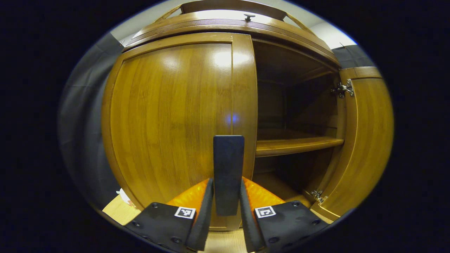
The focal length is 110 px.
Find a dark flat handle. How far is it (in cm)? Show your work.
Location: (228, 174)
Opposite edges: (213, 176), (242, 176)
Span in the image = 242 - 213 = 29 px
True span ≈ 3.2 cm
Distance = focal length * true span / span in the image = 110 * 3.2 / 29 = 12.1 cm
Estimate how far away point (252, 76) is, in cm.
12.8
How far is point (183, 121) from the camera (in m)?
0.135
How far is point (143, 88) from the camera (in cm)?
12.1
